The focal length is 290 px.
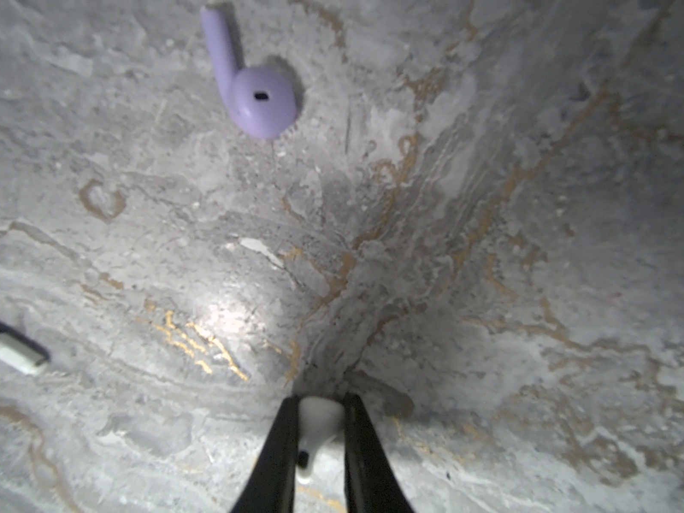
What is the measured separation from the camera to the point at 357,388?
9.7 centimetres

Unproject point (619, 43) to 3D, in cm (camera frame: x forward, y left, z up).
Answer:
(7.5, -6.8, 4.9)

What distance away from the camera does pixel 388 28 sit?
7.3 cm

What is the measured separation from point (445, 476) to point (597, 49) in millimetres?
127

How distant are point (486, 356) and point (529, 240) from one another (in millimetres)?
36

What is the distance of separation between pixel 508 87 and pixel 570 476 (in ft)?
0.388

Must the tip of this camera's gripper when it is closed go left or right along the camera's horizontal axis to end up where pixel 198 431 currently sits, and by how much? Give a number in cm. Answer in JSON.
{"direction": "left", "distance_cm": 4.4}

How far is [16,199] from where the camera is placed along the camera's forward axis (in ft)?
0.268

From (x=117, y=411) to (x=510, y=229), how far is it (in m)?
0.143

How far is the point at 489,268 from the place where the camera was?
0.287ft

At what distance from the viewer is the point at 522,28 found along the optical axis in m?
0.074

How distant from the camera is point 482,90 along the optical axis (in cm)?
7.7

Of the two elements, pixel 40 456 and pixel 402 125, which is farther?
pixel 40 456

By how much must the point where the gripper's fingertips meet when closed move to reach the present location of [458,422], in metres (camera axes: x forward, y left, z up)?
(0.004, -0.047, -0.003)

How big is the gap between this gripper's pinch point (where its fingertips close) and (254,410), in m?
0.023

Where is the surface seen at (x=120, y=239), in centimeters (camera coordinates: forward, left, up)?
(8.5, 7.0, 0.5)

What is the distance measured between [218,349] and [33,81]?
92mm

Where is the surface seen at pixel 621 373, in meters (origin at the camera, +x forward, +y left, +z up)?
(0.095, -0.085, -0.033)

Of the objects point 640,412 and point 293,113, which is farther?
point 640,412

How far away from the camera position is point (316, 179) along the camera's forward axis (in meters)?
0.081

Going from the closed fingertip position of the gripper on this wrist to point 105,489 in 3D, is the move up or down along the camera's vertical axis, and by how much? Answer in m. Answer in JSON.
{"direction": "down", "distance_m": 0.038}

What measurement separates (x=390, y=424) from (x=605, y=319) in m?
0.072

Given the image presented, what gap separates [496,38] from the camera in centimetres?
7.4

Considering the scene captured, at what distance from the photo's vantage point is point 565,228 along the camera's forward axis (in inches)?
3.35

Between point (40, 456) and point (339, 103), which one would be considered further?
point (40, 456)
